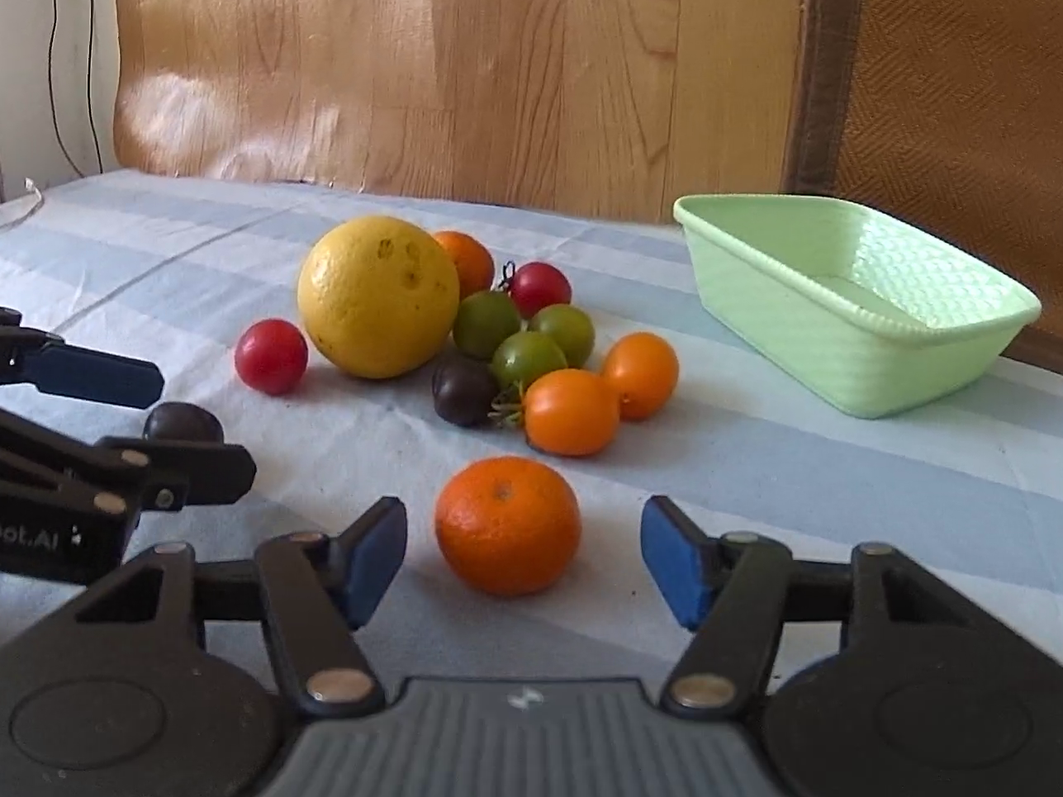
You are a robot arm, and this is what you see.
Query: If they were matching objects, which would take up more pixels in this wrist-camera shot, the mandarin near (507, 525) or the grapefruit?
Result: The mandarin.
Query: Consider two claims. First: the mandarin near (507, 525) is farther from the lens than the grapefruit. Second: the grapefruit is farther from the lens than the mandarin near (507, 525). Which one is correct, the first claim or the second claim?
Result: The second claim.
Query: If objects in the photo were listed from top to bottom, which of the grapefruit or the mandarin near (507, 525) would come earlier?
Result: The grapefruit.
